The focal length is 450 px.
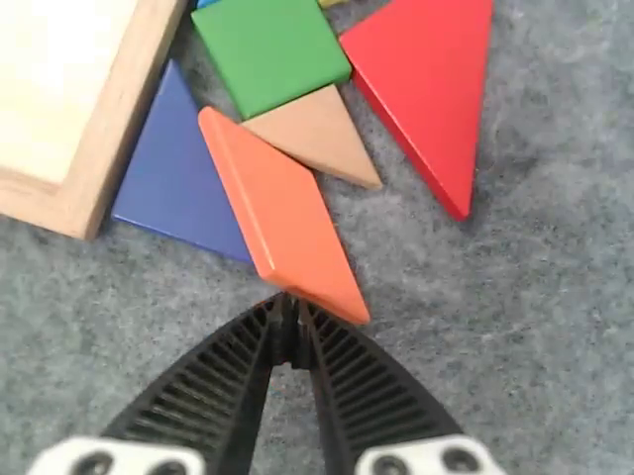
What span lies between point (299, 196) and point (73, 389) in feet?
0.271

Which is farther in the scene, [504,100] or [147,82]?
[504,100]

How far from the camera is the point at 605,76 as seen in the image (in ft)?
0.500

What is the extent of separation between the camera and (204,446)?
7.9cm

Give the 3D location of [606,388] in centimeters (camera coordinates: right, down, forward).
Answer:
(9.6, 5.1, 14.6)

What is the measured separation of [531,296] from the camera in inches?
5.67

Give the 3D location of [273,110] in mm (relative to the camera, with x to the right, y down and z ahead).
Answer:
(-11, -34, 127)

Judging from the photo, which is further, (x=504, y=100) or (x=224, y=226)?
(x=504, y=100)

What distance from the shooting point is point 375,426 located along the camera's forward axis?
3.27 inches

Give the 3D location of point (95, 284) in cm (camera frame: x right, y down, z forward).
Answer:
(-6.1, 1.5, 12.8)

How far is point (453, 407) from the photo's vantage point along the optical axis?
139 millimetres

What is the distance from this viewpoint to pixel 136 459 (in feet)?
0.232

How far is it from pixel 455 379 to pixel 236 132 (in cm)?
9.9

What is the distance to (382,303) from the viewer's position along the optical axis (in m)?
0.138

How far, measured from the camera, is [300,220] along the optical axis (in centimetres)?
12.7

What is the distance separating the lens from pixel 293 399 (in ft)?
0.436

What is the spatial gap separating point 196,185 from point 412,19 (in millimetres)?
83

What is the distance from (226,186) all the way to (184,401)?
5.8cm

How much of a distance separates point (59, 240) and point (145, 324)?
0.034 meters

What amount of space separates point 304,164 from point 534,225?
0.077 meters
